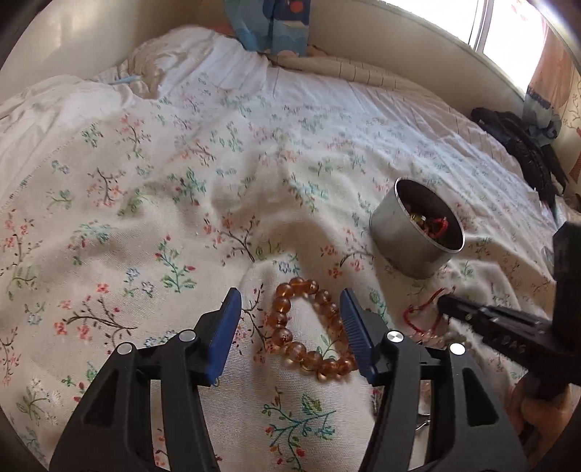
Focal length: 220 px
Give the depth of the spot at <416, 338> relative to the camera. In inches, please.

5.8 inches

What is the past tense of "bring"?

Brought

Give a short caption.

Bead bracelet and metal cup on a bed

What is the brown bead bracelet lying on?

A floral sheet

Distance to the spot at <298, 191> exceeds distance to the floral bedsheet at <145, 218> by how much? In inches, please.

1.7 inches

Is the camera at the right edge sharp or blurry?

Blurry

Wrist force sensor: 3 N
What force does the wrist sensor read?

3 N

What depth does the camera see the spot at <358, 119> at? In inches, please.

16.7 inches

